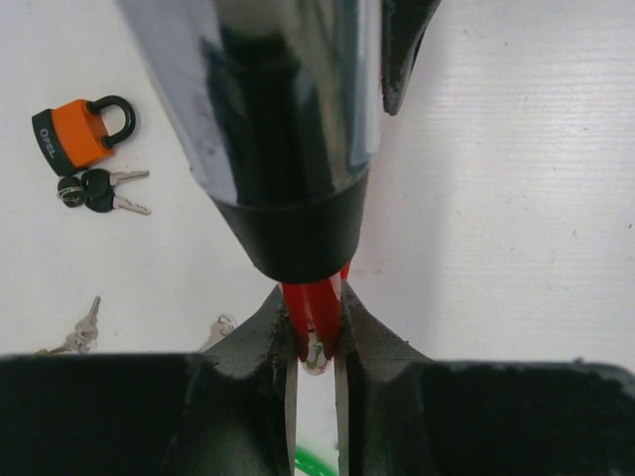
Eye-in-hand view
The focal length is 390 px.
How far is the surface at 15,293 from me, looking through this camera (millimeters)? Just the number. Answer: 345
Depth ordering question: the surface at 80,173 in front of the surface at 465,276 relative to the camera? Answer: No.
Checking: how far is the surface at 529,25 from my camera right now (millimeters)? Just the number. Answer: 215
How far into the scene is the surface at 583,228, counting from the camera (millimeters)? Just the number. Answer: 233
